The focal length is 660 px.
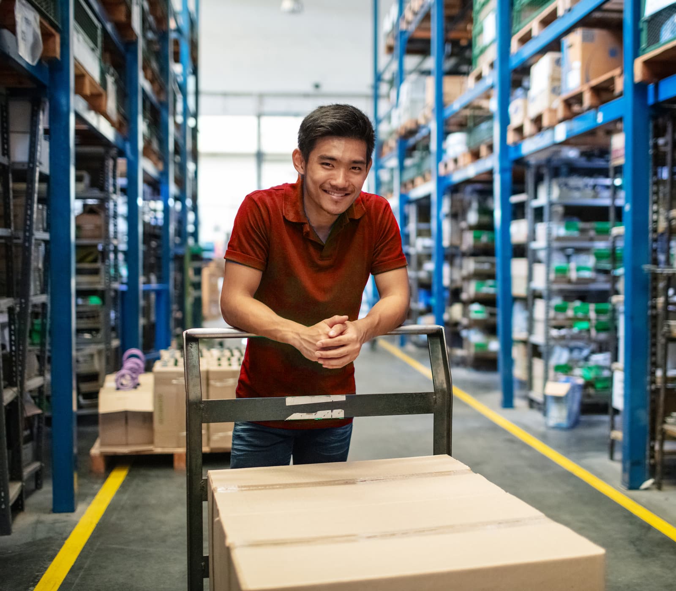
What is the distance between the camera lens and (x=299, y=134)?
6.85ft

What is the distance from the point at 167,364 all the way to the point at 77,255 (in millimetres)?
2204

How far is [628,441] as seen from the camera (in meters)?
4.74

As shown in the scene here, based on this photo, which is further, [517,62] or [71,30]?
[517,62]

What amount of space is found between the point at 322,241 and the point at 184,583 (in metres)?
2.14

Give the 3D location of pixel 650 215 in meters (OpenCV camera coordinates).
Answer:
(2.22, -0.57, 4.69)

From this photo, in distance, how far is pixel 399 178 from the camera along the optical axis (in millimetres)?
13156

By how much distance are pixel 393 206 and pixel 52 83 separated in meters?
10.7

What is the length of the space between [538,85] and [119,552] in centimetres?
548

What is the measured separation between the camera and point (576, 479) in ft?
16.5

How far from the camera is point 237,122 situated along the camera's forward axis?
24406 millimetres

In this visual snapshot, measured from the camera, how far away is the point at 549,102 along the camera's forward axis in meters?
6.22

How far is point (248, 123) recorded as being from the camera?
80.2 ft

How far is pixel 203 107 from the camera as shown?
24.2 meters

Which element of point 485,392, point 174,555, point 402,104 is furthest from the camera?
point 402,104

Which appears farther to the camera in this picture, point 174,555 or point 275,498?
point 174,555

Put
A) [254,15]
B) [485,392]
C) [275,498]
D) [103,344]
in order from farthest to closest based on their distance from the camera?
[254,15] > [485,392] > [103,344] > [275,498]

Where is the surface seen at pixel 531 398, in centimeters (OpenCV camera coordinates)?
(221, 118, 754)

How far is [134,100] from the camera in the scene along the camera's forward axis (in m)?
7.05

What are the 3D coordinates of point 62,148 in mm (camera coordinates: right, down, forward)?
(-1759, -942, 4223)

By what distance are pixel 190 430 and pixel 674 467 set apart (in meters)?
4.57

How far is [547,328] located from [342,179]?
17.9ft

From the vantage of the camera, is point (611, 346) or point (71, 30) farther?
point (611, 346)
